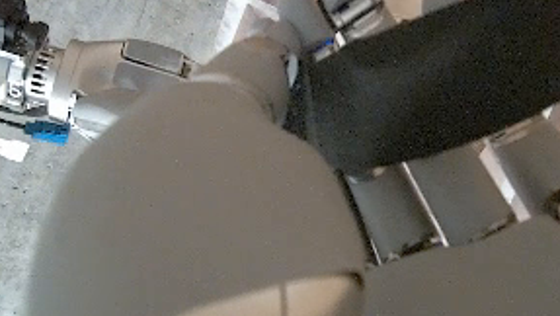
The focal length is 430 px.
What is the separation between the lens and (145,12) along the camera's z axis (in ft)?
2.810

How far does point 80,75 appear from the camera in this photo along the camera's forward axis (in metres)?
0.343

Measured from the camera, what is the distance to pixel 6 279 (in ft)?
2.806

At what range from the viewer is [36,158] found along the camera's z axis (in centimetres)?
82.8

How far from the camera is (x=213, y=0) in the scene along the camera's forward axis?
3.047ft

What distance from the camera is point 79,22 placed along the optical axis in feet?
2.618

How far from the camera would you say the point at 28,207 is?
843mm

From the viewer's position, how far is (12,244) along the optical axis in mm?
845

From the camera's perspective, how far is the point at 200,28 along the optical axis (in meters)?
0.929

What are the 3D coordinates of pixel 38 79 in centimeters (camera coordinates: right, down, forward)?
(-16.6, -5.2, 33.1)
